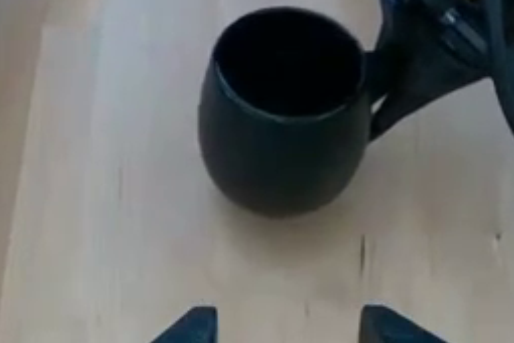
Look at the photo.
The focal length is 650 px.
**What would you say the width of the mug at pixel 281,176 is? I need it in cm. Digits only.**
9.3

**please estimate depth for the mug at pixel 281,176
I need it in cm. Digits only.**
36.0

